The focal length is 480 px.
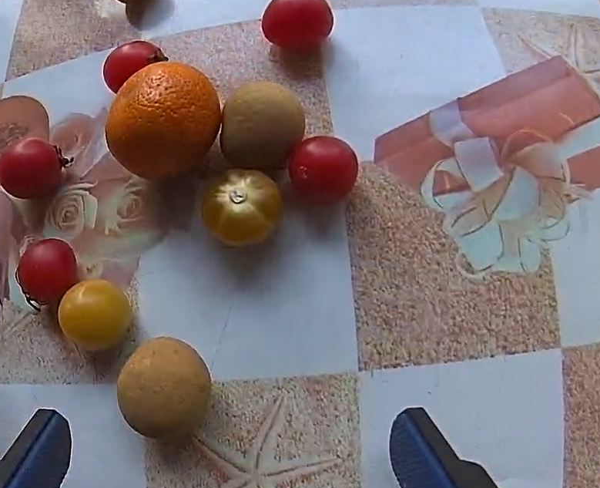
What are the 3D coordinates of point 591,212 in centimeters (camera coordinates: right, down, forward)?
(10.0, -1.3, 13.9)

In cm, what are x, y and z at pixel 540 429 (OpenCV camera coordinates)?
(7.6, 5.4, 12.4)

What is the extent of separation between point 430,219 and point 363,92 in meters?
0.048

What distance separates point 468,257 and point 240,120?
0.078m

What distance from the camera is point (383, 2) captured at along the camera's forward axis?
0.163 meters

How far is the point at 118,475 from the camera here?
0.128 m

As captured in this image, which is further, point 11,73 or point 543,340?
point 11,73

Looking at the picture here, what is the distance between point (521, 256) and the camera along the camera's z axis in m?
0.138

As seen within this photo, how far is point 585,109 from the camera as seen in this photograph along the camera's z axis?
14.8 centimetres

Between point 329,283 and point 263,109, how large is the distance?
0.175 feet

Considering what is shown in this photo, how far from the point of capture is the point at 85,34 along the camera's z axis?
17.0cm

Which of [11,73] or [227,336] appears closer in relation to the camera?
[227,336]

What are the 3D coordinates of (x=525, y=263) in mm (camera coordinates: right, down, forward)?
(71, 4, 137)

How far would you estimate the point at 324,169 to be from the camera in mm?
129

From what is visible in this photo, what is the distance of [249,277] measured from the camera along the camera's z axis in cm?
14.1

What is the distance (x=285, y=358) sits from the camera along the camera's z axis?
13.5 cm

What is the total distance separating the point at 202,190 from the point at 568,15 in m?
0.167

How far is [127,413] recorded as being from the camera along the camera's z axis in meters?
0.113

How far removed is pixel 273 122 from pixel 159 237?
0.170 feet

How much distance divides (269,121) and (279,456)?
0.315 feet
